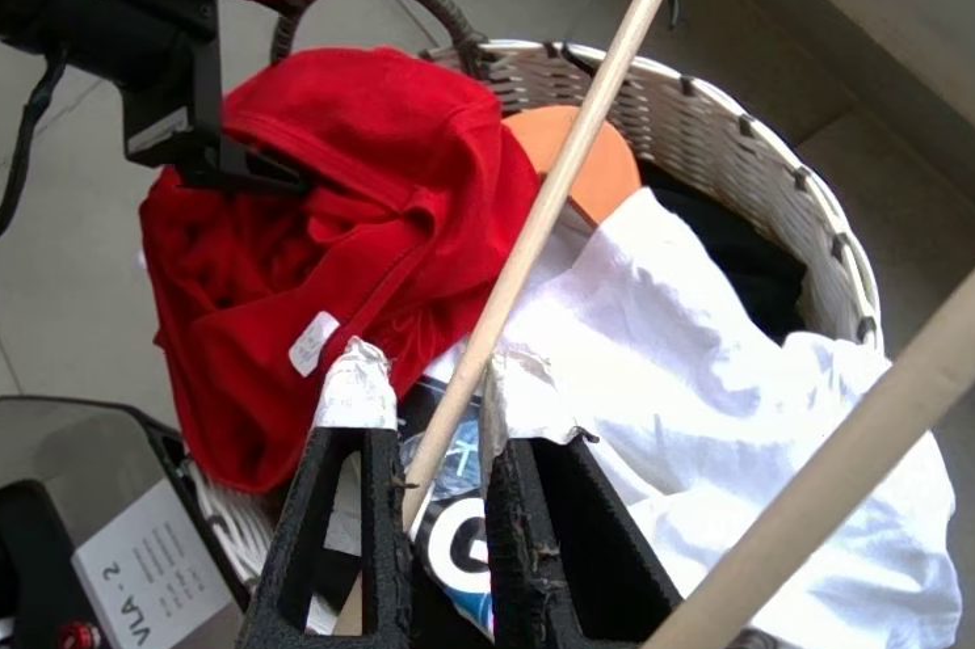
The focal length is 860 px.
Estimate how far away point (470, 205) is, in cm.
38.6
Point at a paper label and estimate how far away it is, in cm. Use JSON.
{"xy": [143, 564], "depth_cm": 57.6}
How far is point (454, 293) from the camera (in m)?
0.402
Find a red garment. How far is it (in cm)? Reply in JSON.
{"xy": [377, 252], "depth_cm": 39.2}
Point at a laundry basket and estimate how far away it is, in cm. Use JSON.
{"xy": [685, 125], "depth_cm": 44.6}
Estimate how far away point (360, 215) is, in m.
0.406
